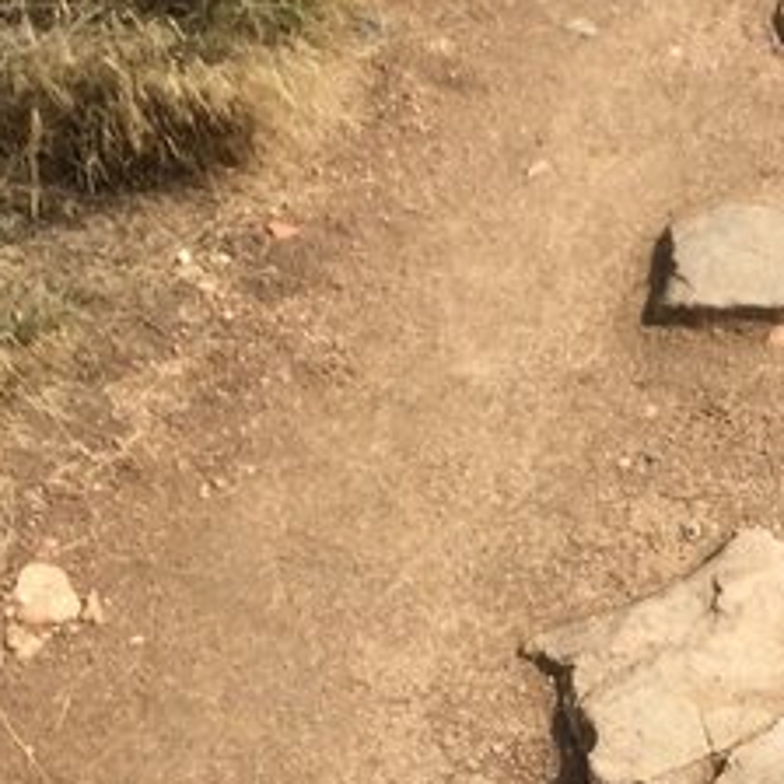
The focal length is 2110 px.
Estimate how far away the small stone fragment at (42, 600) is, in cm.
310.7
